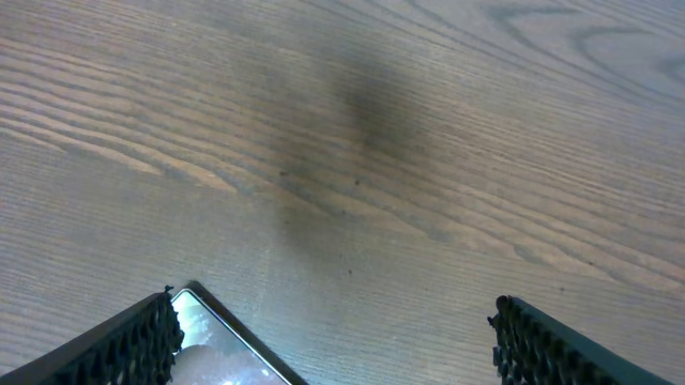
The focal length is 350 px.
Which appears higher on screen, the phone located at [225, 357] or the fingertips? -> the fingertips
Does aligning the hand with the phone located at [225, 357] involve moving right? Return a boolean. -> false
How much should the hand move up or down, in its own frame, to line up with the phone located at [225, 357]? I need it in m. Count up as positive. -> -0.144
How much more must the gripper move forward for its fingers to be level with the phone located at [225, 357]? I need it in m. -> 0.100
